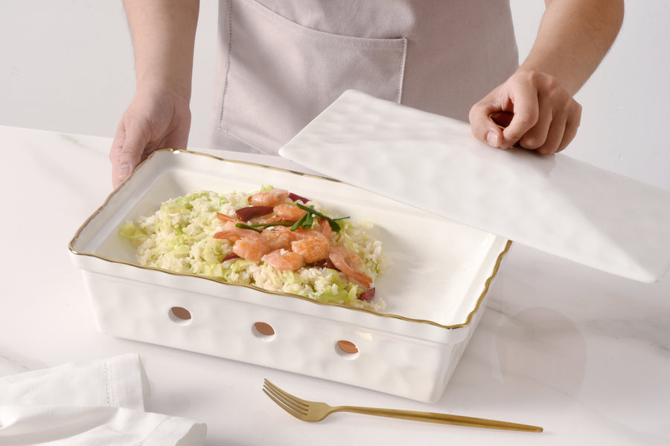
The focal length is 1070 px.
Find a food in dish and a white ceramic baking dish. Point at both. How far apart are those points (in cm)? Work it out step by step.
Food in dish: pixel (264, 244), depth ≈ 86.1 cm
White ceramic baking dish: pixel (295, 322), depth ≈ 80.2 cm
Offset across the image ≈ 6.4 cm
Depth offset = 86.1 − 80.2 = 5.9 cm
Total distance = √(offset across the image² + depth offset²) = √(6.4² + 5.9²) = 8.7 cm
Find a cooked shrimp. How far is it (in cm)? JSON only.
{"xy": [349, 264], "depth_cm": 87.4}
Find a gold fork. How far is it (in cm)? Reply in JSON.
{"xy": [430, 417], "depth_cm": 79.9}
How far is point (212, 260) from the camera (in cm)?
85.9
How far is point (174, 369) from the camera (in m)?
0.837
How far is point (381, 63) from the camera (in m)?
1.113
